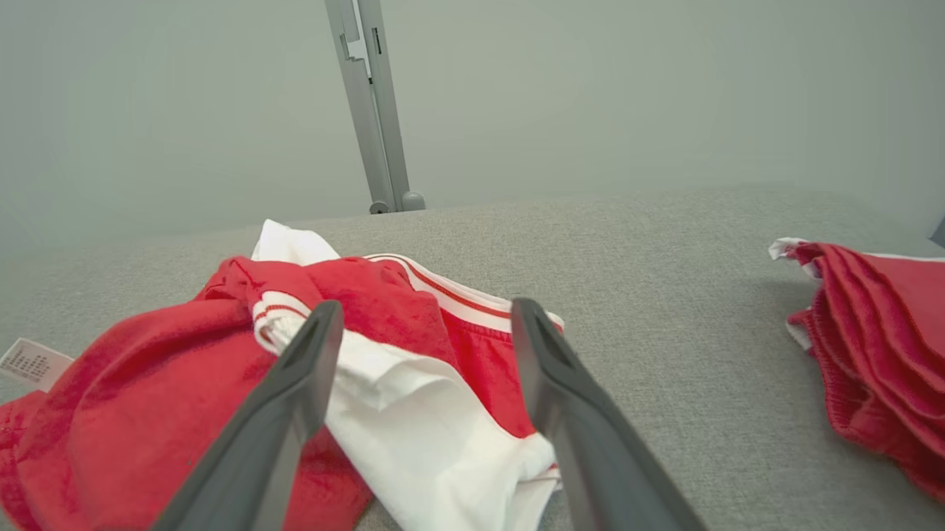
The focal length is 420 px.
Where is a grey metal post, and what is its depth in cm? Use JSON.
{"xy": [368, 92], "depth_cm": 65.0}
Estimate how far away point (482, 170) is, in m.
0.71
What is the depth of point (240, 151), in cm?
71.4
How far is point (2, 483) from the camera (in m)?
0.20
